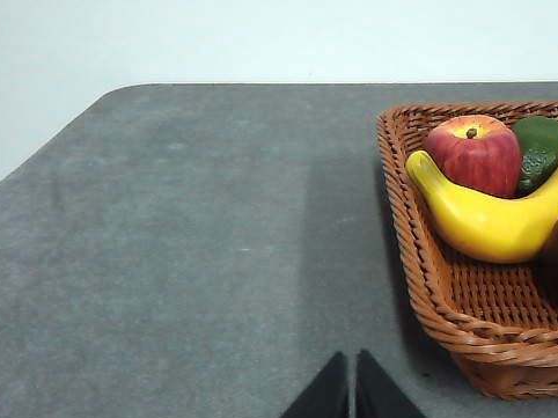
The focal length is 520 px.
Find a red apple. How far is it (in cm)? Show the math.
Pixel: (476, 152)
Edges: (428, 135), (520, 165)
Span in pixels = √((520 - 428)² + (165 - 135)²) = 97 px
Physical span ≈ 6.5 cm
Distance from the camera = focal length × physical span / span in pixels = 520 × 6.5 / 97 = 34.8 cm
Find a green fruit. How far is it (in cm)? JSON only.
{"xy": [545, 141], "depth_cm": 38.3}
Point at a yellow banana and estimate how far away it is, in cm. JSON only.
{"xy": [486, 227], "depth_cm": 30.6}
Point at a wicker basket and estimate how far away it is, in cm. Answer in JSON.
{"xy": [520, 349], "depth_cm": 20.7}
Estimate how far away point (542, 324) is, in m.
0.29
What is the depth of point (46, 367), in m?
0.27
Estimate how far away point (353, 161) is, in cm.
48.9
